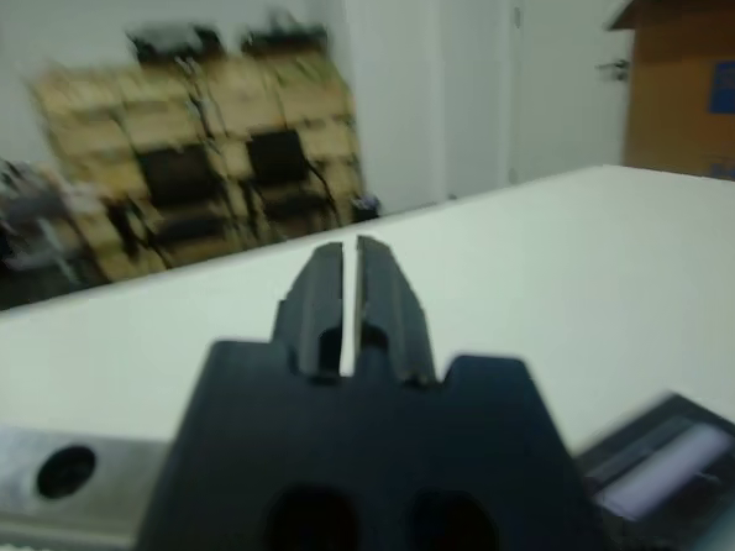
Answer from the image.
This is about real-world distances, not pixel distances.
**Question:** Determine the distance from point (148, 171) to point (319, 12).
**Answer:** 1.90 m or so.

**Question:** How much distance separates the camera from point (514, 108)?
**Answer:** Somewhere near 2.87 m.

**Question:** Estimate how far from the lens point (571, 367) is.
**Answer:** Looks like 0.30 m.

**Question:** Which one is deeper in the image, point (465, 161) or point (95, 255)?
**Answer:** Point (465, 161) sits farther back.

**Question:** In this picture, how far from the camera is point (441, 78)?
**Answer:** The depth is 2.86 m.

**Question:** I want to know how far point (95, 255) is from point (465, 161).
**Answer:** The distance is about 2.99 m.

